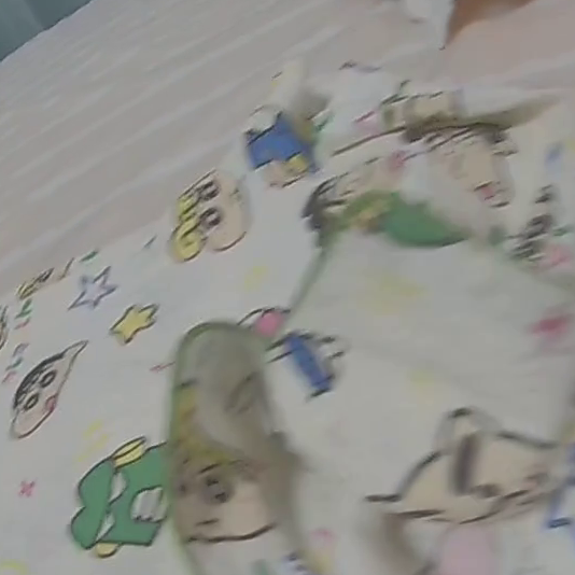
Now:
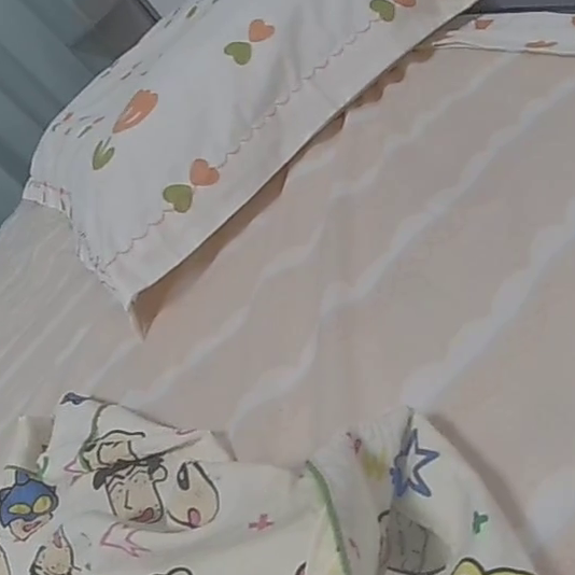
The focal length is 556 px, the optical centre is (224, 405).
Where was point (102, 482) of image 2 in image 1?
[419, 139]
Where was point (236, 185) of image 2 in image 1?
out of view
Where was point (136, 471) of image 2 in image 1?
[468, 135]
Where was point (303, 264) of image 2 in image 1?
out of view
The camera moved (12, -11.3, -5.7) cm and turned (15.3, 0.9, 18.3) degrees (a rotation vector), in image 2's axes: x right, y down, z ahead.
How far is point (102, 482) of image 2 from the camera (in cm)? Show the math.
Match in image 1: (419, 139)
Lens distortion: too large to triangulate
Estimated depth ~ 29.7 cm
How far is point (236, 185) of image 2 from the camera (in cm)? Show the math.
Match in image 1: out of view, so can't triangulate
Estimated depth ~ 38.8 cm
